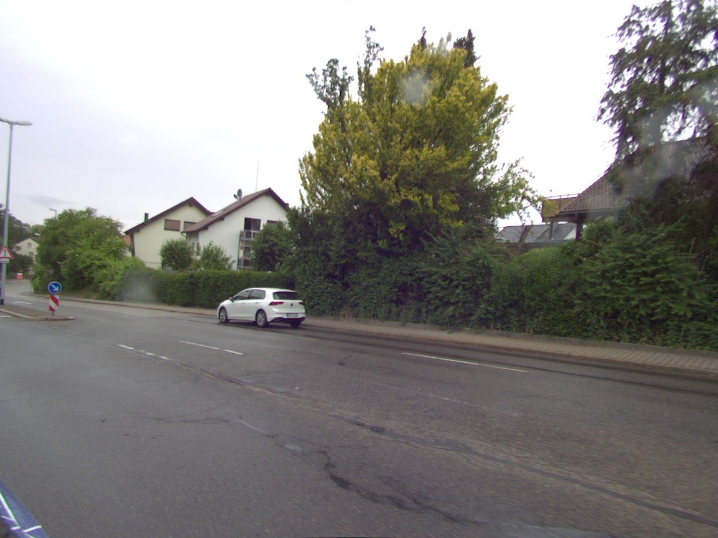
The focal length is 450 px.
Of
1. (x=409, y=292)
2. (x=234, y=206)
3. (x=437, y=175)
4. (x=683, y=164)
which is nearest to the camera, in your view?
(x=683, y=164)

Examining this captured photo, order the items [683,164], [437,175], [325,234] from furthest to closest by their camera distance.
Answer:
1. [325,234]
2. [437,175]
3. [683,164]

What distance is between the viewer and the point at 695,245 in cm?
1416

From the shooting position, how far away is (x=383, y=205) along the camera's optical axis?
17064 mm

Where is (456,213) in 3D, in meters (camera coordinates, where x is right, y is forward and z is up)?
(3.97, 18.42, 2.21)

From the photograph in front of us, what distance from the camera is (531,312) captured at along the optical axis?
45.5ft

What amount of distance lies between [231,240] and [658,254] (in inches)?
1632

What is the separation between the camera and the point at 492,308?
14.5 m

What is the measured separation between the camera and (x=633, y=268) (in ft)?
38.9

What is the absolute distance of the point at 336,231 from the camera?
19.3 m

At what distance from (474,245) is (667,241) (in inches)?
257

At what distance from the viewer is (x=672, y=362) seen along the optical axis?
980 cm

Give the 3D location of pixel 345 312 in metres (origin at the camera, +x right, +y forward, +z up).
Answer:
(-0.60, 19.36, -1.82)

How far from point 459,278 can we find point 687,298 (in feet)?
21.3

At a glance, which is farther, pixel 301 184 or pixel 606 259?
pixel 301 184

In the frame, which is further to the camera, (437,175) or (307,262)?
(307,262)

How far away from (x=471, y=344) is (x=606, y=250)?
4.33 m

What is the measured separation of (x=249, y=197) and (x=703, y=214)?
154 ft

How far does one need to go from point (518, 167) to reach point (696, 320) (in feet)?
25.8

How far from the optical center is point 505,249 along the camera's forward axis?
15.9 m

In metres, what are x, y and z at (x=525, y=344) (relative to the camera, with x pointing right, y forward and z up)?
(4.50, 12.18, -1.99)

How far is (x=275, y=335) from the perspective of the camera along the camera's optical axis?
13.2 meters

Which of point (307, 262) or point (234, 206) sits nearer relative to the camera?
point (307, 262)
